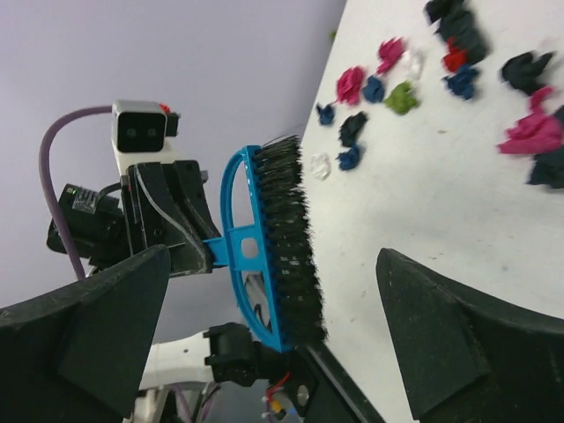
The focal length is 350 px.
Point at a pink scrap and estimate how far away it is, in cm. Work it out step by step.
Position in the image: (390, 52)
Opposite edges: (379, 55), (400, 57)
Apparent size = √((400 − 379)² + (57 − 55)²) = 21 px
Real size ≈ 3.2 cm
Depth = focal length × real size ÷ apparent size = 350 × 3.2 ÷ 21 = 53.3 cm
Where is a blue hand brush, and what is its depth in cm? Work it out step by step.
Position in the image: (278, 231)
Opposite edges: (246, 146), (275, 349)
Apparent size = √((275 − 246)² + (349 − 146)²) = 205 px
Real size ≈ 10.7 cm
Depth = focal length × real size ÷ apparent size = 350 × 10.7 ÷ 205 = 18.3 cm
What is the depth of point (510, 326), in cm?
6.5
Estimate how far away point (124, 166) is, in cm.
30.7
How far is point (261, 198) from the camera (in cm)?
18.0
